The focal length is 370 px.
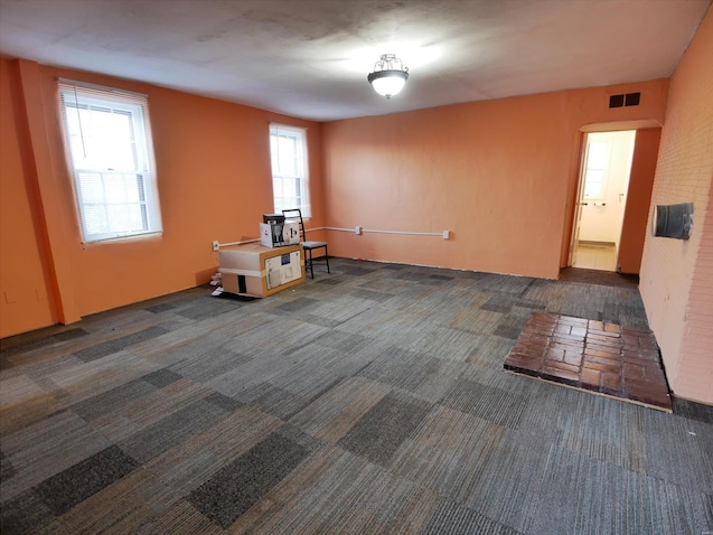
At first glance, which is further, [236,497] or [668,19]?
[668,19]

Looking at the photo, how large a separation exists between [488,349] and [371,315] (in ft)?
4.12

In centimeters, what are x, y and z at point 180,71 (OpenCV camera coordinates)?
(-170, -190, 359)

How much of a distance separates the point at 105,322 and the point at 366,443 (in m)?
3.12

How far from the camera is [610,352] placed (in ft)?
9.15

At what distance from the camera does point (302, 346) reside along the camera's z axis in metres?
3.06

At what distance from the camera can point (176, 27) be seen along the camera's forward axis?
2.60 meters

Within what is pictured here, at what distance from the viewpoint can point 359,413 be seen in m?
2.15

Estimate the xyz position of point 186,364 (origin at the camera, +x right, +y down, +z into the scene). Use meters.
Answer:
(-1.28, 0.73, 2.78)

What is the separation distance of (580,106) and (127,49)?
188 inches

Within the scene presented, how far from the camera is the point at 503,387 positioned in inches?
94.4

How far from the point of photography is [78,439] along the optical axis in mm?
1980

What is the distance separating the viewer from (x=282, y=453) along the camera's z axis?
184cm

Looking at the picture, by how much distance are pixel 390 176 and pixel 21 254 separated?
469 centimetres

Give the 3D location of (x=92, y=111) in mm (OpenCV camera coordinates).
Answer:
(-2665, -1576, 3735)

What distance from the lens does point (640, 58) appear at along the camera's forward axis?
10.9 ft

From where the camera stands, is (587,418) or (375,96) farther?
(375,96)

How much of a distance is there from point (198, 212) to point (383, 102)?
113 inches

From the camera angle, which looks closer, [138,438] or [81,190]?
[138,438]

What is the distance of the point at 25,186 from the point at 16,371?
5.62 ft

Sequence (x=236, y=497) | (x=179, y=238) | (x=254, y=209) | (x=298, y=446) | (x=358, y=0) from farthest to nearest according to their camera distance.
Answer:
(x=254, y=209) → (x=179, y=238) → (x=358, y=0) → (x=298, y=446) → (x=236, y=497)

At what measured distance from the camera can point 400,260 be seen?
6237 millimetres

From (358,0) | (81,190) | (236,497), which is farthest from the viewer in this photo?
(81,190)
